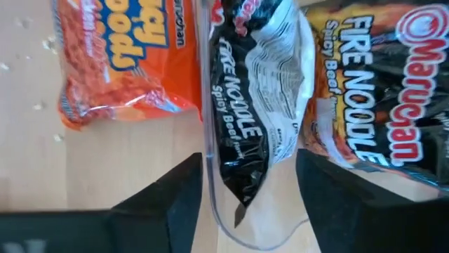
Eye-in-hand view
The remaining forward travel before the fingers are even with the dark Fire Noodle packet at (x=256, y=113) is 0.03 m.
